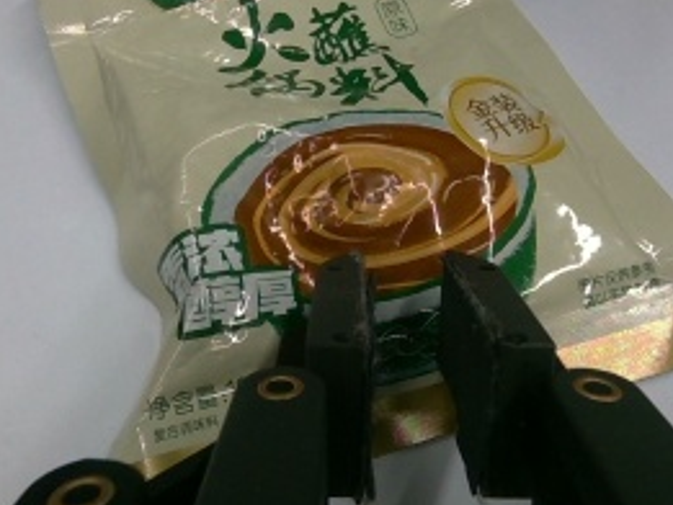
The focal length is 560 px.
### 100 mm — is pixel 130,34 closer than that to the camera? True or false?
false

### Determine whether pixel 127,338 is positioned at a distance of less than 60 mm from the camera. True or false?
false

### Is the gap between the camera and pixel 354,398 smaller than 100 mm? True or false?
true

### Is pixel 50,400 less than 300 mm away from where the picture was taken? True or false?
true

